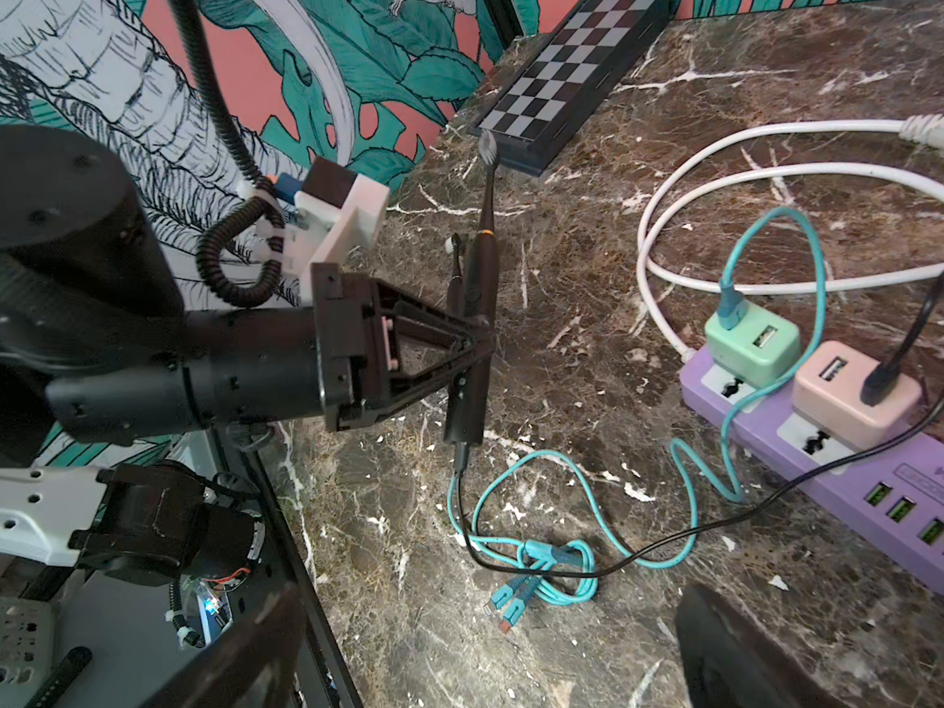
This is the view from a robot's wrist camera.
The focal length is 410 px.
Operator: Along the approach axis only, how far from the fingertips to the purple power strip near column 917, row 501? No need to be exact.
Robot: 3 inches.
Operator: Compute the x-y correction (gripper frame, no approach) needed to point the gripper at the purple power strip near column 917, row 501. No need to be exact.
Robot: Shift 8 inches to the right and 2 inches down.
